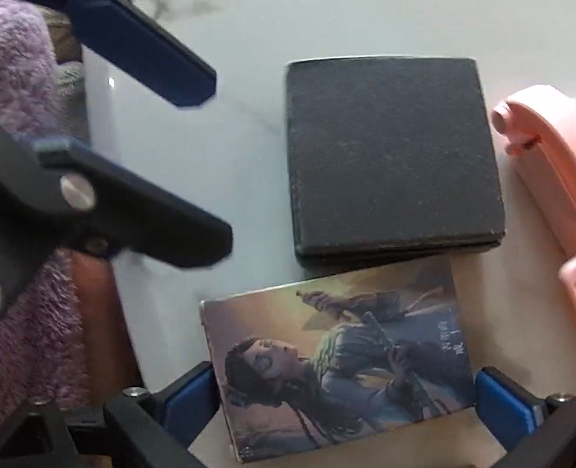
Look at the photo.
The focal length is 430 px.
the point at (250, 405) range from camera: 12.3 cm
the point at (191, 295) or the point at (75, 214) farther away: The point at (191, 295)
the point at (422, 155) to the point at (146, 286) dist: 11.8 cm
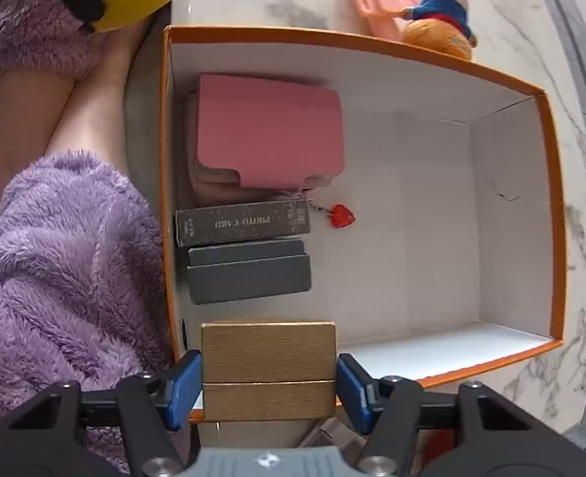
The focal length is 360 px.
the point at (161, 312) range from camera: 22.9 cm
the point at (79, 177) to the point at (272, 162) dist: 14.2 cm
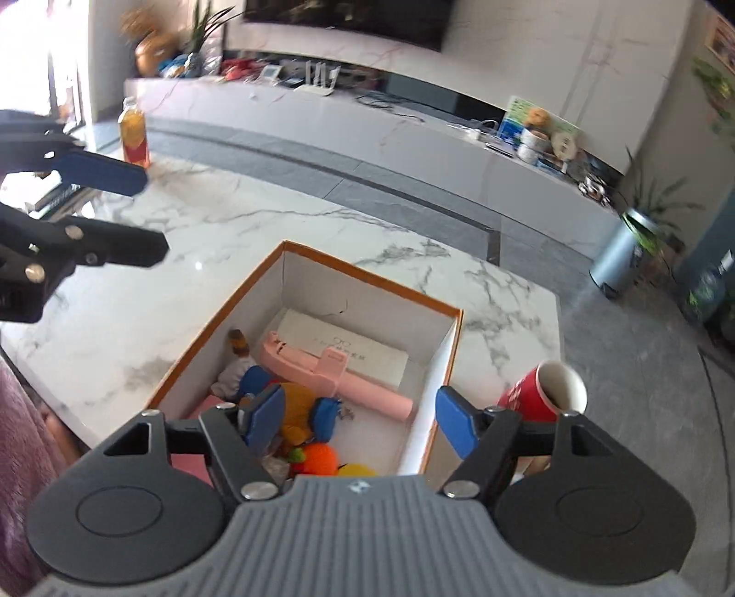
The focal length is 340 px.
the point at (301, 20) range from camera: 139.5 cm
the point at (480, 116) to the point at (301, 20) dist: 115.4 cm
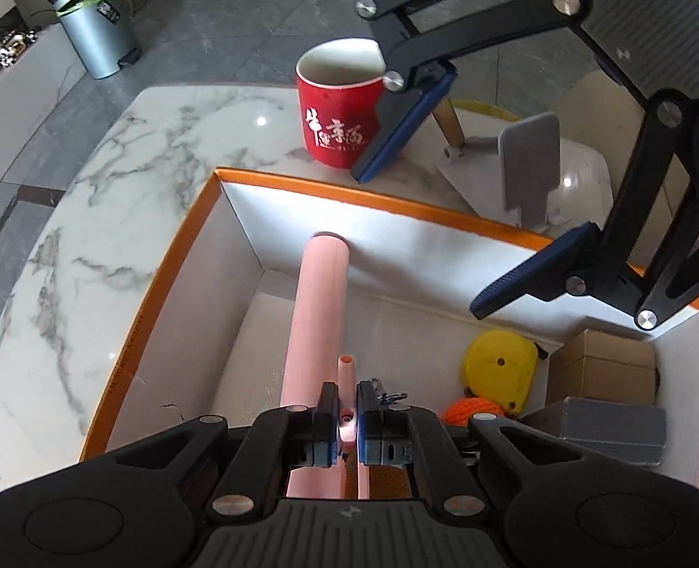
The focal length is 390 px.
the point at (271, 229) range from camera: 23.7 cm
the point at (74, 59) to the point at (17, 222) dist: 80.1 cm
